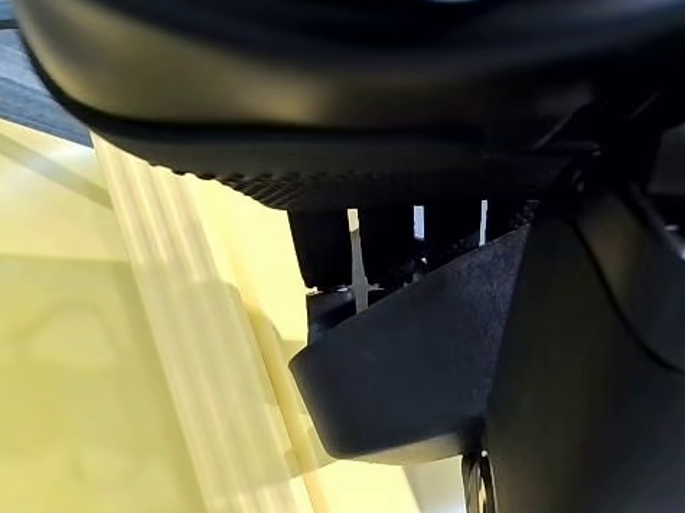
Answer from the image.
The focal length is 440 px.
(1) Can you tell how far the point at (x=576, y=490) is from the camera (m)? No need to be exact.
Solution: 0.07
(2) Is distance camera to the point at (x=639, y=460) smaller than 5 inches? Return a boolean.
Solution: true
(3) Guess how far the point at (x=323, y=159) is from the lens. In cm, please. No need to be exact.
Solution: 7
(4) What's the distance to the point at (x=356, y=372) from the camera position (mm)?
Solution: 115
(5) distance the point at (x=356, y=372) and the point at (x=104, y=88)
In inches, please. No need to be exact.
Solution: 3
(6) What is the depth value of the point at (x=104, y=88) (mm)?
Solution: 66
